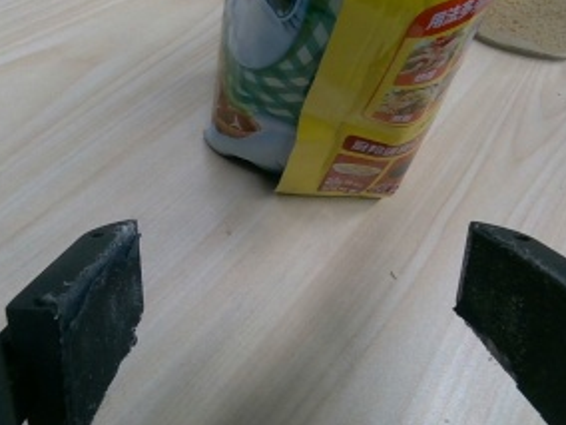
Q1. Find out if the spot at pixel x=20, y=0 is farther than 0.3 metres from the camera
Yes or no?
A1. No.

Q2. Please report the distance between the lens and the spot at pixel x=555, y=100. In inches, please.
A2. Around 9.1 inches.

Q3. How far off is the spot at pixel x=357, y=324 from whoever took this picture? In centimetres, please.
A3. Close to 14.5 centimetres.

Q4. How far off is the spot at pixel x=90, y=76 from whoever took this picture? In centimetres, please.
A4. The camera is 18.2 centimetres from the spot at pixel x=90, y=76.

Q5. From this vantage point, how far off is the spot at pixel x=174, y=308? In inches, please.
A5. Somewhere near 5.4 inches.

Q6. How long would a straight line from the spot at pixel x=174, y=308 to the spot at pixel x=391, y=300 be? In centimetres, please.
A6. 7.4 centimetres

